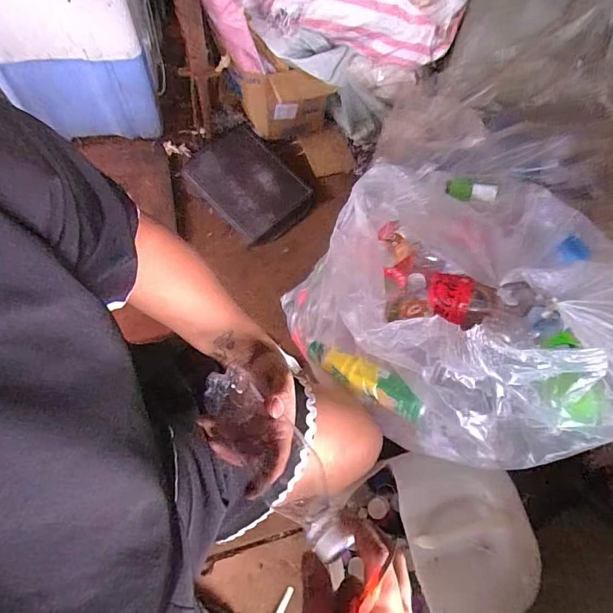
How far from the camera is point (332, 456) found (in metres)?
0.48

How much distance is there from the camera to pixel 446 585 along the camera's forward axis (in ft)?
1.79

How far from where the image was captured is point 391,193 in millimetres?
601

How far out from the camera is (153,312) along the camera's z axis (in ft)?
1.27

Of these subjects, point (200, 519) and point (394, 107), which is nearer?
point (200, 519)

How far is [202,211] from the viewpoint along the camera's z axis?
120.5 cm

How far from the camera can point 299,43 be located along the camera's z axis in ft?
3.32

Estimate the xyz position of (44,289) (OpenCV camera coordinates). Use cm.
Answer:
(-13.9, -0.9, 21.4)

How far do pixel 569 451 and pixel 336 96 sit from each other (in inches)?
43.49

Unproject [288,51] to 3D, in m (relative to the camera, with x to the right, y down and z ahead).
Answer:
(-0.045, -0.667, 1.017)

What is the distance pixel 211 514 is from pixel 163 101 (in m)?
1.31

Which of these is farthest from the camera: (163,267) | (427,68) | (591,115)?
(427,68)

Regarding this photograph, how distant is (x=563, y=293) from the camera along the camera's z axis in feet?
1.54

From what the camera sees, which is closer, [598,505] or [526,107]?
[598,505]

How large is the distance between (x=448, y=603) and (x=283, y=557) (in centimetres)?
41.3

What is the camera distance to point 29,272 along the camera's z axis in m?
0.20

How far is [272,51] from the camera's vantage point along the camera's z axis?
39.80 inches

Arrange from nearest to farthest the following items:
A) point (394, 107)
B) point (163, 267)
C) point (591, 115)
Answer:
point (163, 267), point (591, 115), point (394, 107)

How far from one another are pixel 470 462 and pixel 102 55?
1212mm

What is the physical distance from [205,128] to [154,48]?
260mm

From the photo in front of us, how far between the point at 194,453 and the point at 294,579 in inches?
24.62

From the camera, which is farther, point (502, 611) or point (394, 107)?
point (394, 107)

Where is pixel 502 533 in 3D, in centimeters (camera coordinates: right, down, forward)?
(27.6, 31.7, 55.2)
